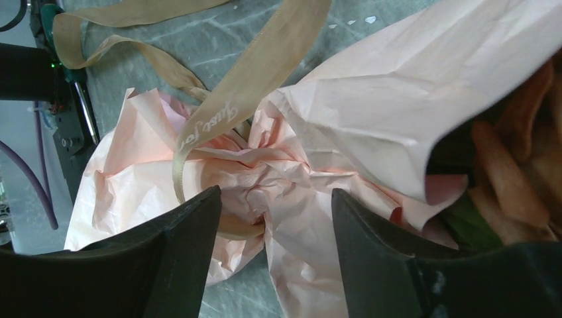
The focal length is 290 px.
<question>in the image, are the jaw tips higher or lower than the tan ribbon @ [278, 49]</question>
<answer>The jaw tips are lower in the image.</answer>
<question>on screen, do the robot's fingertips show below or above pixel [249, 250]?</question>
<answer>The robot's fingertips appear above pixel [249, 250] in the photo.</answer>
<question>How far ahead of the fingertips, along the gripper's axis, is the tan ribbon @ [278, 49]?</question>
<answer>That'd be 5.2 cm.</answer>
